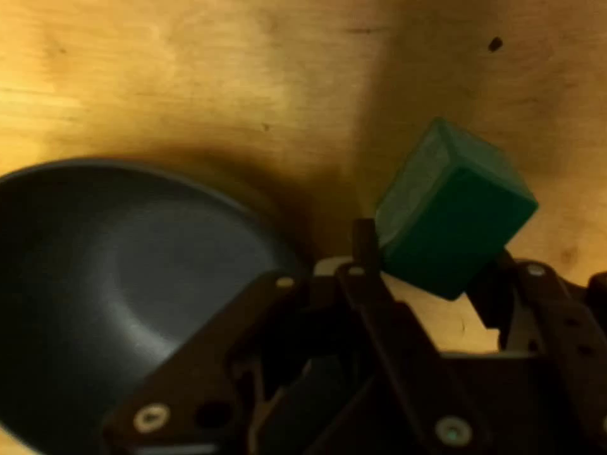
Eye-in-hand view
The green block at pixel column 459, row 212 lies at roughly 12.9 cm from the camera.
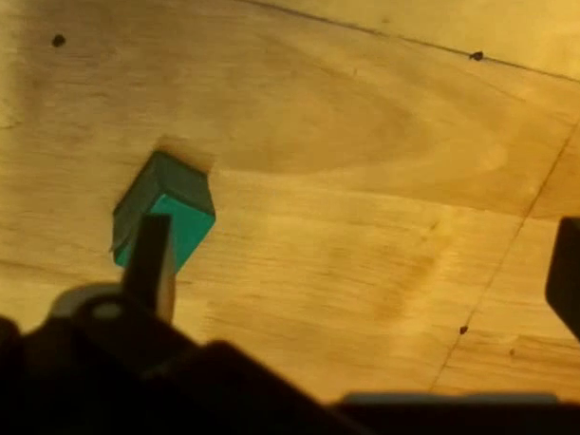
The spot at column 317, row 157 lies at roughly 31.1 cm from the camera.
